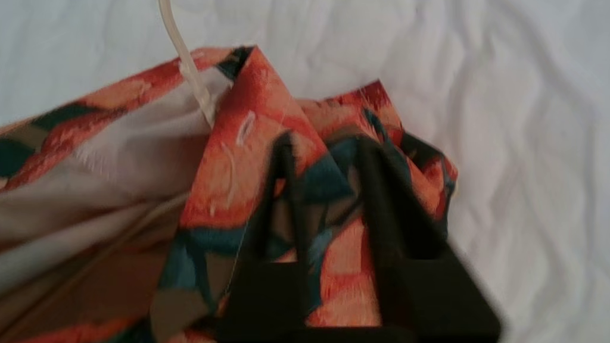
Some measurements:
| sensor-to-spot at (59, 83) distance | 45 centimeters |
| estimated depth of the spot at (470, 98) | 31 centimeters |
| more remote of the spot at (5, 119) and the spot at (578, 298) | the spot at (5, 119) |
